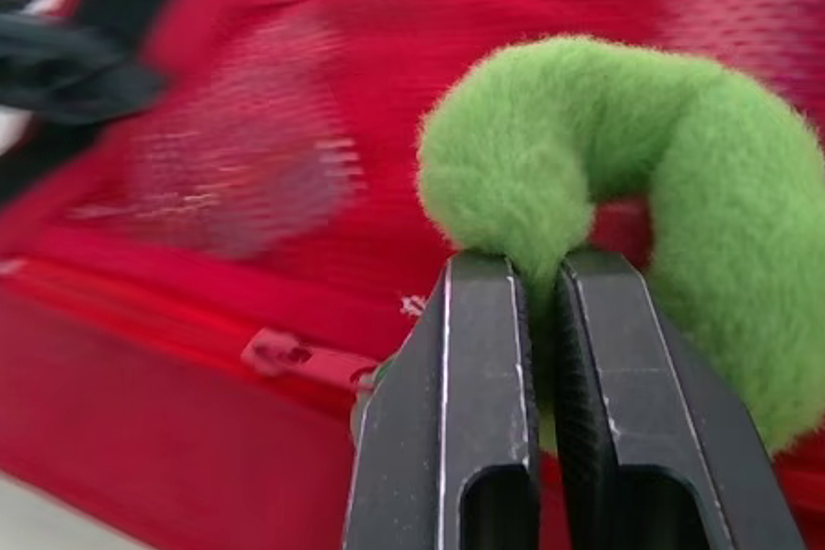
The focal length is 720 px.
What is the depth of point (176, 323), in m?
0.152
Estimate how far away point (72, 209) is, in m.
0.193
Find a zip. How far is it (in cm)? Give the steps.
Position in the image: (252, 351)
Endpoints: (167, 354), (184, 304)
Size in the image = sqrt((184 - 167)^2 + (354 - 304)^2) = 53 px
Real size ≈ 1.1 cm
Distance = focal length * real size / size in the image = 720 * 1.1 / 53 = 14.9 cm
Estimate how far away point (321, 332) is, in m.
0.136
